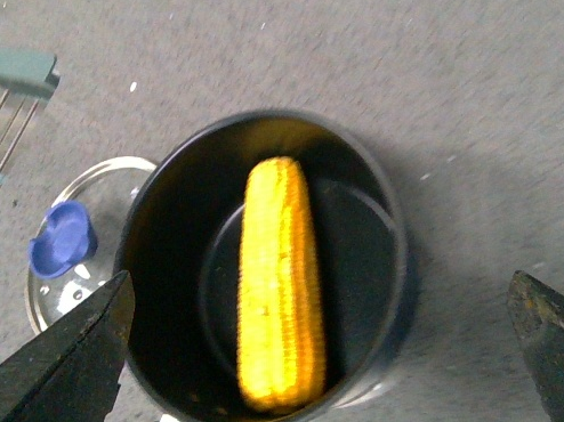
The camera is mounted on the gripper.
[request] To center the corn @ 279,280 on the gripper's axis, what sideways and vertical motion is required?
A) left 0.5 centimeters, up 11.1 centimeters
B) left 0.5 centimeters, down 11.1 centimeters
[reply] B) left 0.5 centimeters, down 11.1 centimeters
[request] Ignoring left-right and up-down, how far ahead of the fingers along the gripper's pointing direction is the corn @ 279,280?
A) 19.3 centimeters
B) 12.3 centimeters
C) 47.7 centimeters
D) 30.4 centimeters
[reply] B) 12.3 centimeters
